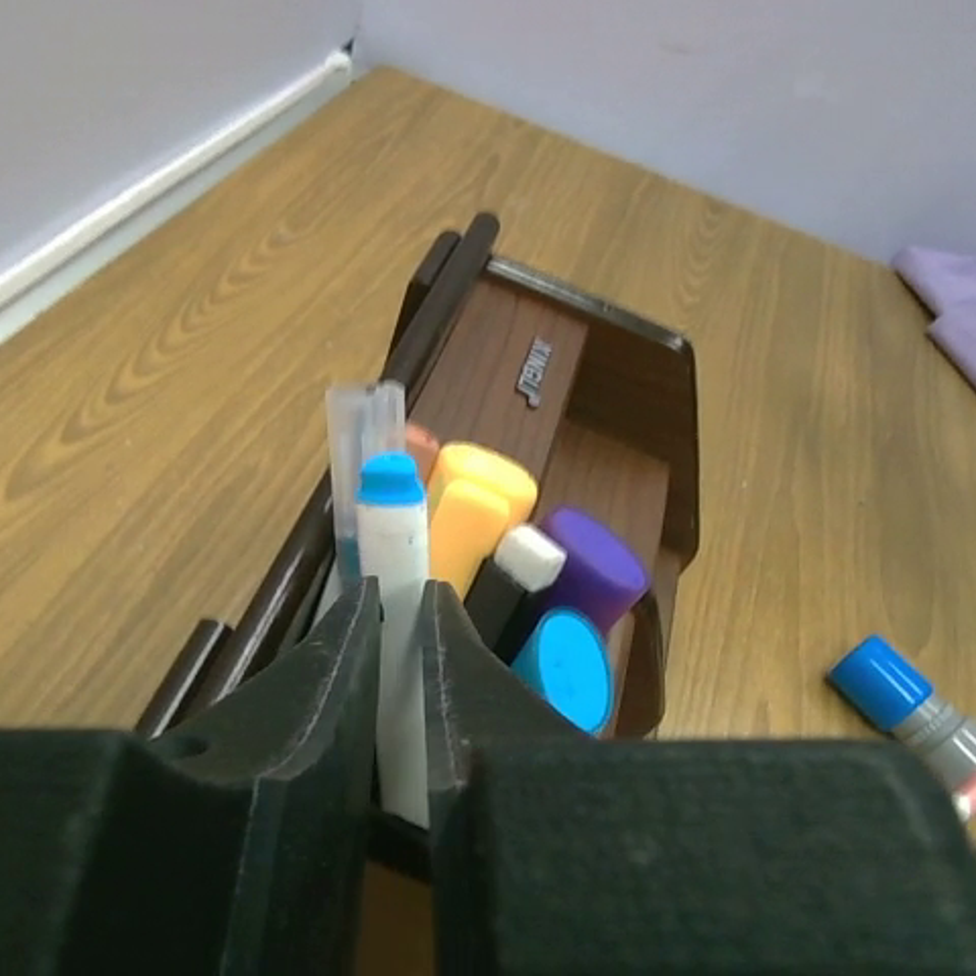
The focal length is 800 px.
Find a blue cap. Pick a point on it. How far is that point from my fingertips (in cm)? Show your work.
Where the fingertips would meet: pixel (402, 598), depth ≈ 14.9 cm
Blue cap: pixel (875, 680), depth ≈ 32.6 cm
Ahead = object depth − fingertip depth = 32.6 − 14.9 = 17.7 cm
Right of the fingertips ≈ 18.7 cm
Down from the fingertips ≈ 5.6 cm
Straight-line distance = √(ahead² + right² + down²) = √(17.7² + 18.7² + 5.6²) = 26.4 cm
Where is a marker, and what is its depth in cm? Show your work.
Pixel: (393, 499)
Edge pixels: (388, 454), (407, 819)
Span in pixels = √((407 − 388)² + (819 − 454)²) = 365 px
Actual span ≈ 6.3 cm
Depth = focal length × actual span / span in pixels = 800 × 6.3 / 365 = 13.8 cm
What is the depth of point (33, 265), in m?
0.413
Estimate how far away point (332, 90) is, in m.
0.638
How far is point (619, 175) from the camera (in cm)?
61.0
